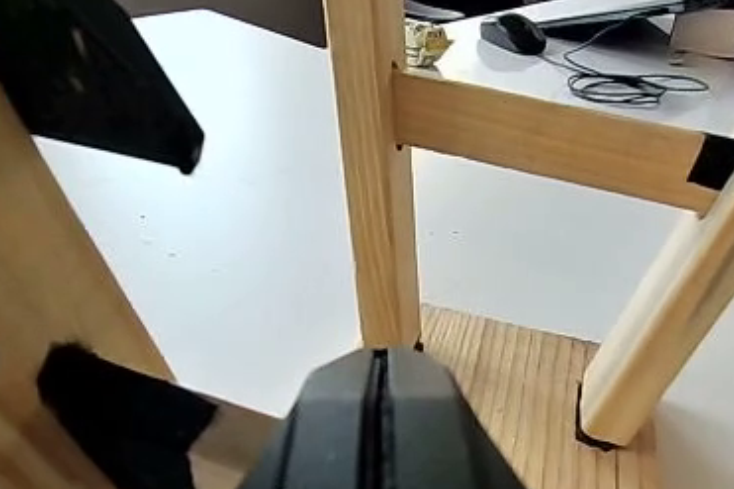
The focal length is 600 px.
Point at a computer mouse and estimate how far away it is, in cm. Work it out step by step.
Location: (507, 30)
Opposite edges: (482, 21), (545, 43)
Size in the image = √((545 − 482)² + (43 − 21)²) = 67 px
Real size ≈ 9.2 cm
Distance from the camera = focal length × real size ÷ size in the image = 600 × 9.2 ÷ 67 = 82.4 cm
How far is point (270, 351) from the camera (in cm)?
30.7
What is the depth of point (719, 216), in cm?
18.9
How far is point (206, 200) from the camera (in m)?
0.425
